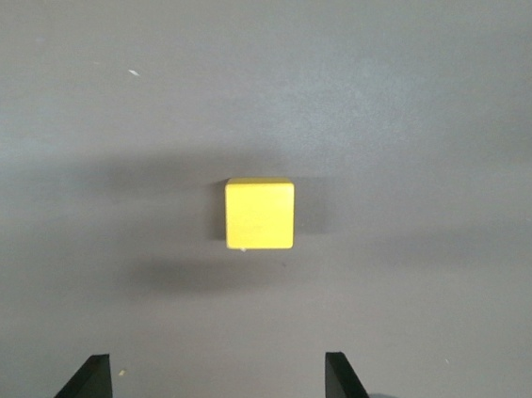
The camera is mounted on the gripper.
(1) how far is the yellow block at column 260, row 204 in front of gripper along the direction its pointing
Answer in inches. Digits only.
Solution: 4.4
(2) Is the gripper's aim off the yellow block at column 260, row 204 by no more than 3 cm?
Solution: No
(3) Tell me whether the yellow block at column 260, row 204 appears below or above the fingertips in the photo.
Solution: Above
